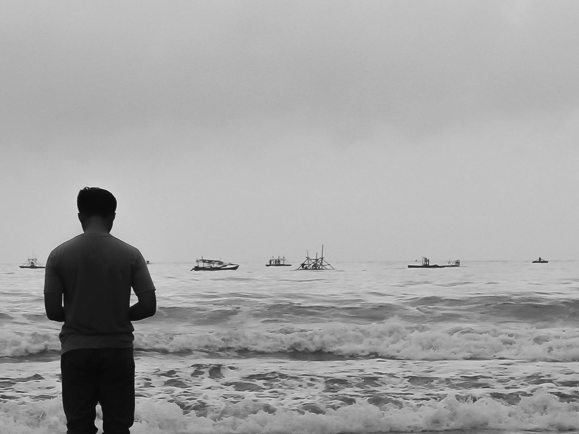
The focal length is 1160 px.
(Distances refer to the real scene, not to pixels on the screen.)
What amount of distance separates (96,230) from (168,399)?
8373mm

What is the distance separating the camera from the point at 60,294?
6.72 m

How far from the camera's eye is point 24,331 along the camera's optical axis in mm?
23792

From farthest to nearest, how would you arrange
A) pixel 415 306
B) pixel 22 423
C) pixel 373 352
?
1. pixel 415 306
2. pixel 373 352
3. pixel 22 423

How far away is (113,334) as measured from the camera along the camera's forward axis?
22.1 feet

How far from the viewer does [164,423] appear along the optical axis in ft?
43.9

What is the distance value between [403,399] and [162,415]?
134 inches

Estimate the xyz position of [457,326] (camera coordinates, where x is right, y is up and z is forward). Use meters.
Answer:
(3.44, -2.28, 25.26)

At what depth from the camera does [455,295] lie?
33.1 meters

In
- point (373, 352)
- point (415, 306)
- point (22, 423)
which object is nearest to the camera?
point (22, 423)

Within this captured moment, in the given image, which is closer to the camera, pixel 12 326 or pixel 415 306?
pixel 12 326

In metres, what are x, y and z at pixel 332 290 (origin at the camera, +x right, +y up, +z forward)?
(1.23, -2.24, 36.24)

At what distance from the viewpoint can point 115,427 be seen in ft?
22.5

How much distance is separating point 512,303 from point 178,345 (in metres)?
11.4

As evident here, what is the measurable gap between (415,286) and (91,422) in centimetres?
3253

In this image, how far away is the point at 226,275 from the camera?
6603cm

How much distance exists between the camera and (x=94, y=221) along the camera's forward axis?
22.9 ft

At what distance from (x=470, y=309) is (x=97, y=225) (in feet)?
77.6

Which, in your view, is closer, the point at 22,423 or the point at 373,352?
the point at 22,423

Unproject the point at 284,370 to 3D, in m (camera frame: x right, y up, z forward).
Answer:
(-0.11, -2.43, 18.68)

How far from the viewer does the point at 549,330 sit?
2471 centimetres

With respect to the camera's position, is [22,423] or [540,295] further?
[540,295]

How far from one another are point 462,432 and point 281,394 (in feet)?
9.22
